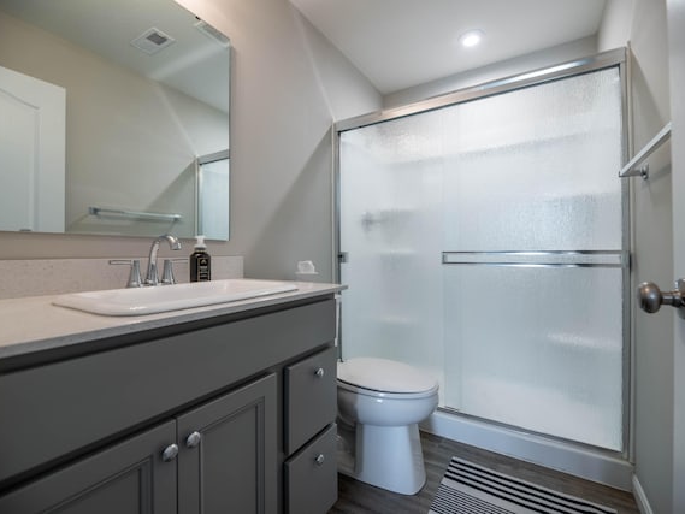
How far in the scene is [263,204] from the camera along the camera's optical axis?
5.17 ft

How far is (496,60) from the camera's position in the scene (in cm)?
231

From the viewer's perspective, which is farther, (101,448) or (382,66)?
(382,66)

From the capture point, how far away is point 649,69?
3.84ft

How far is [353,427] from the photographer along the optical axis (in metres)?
1.57

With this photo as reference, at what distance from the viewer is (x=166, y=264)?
1083 millimetres

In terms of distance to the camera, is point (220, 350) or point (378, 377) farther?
point (378, 377)

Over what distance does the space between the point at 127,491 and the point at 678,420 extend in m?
0.93

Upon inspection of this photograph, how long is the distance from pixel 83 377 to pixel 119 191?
750mm

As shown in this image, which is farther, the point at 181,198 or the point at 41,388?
the point at 181,198

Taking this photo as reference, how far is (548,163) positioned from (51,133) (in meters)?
1.95

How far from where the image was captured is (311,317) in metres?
1.04

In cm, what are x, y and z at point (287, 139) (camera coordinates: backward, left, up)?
(-174, 31, 65)

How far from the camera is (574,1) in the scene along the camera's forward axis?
5.85ft

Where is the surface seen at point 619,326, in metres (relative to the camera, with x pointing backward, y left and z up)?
(-1.43, -1.21, -0.31)

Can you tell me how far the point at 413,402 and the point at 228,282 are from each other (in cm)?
88

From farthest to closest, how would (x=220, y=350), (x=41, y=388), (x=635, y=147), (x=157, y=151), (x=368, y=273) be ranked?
(x=368, y=273)
(x=635, y=147)
(x=157, y=151)
(x=220, y=350)
(x=41, y=388)

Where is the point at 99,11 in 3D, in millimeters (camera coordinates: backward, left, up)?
(-996, 781, 788)

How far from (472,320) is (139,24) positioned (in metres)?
1.95

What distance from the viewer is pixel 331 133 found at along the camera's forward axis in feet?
7.02

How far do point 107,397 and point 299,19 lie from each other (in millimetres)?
2080

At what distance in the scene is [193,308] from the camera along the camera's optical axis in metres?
0.69

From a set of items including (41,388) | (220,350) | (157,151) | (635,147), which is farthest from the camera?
(635,147)
